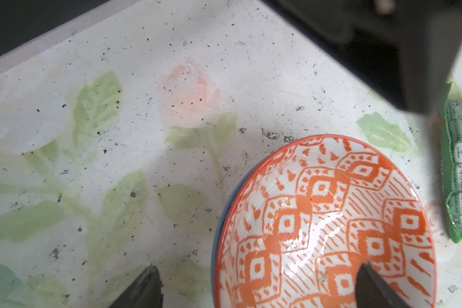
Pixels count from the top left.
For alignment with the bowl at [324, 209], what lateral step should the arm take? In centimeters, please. 4.4 to the right
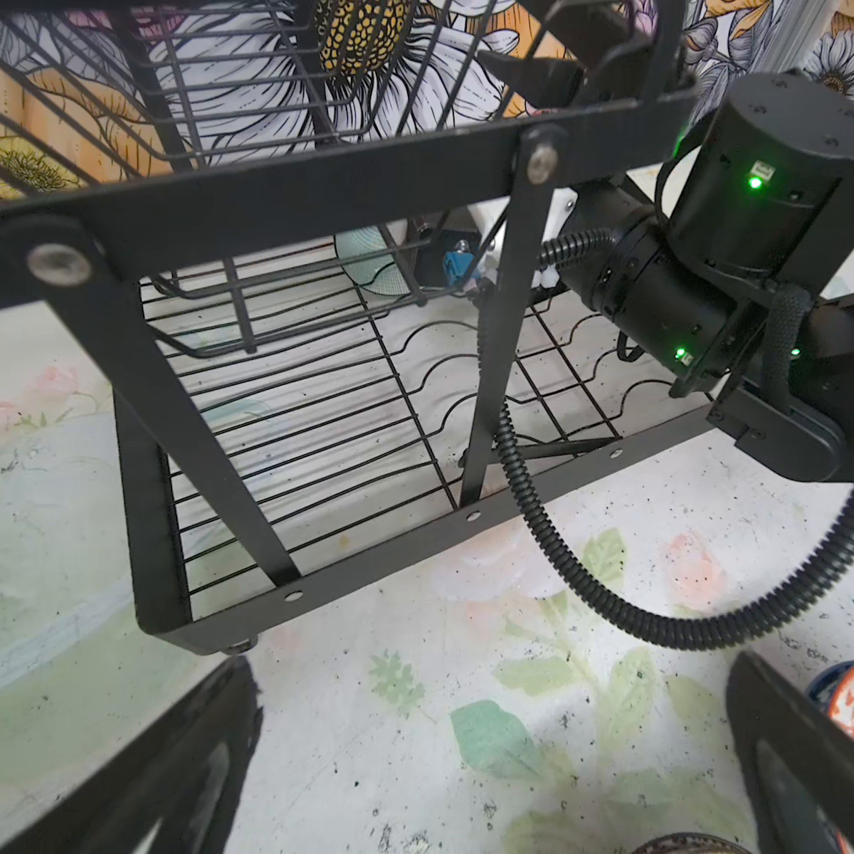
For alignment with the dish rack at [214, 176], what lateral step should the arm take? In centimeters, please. 4.9 to the left
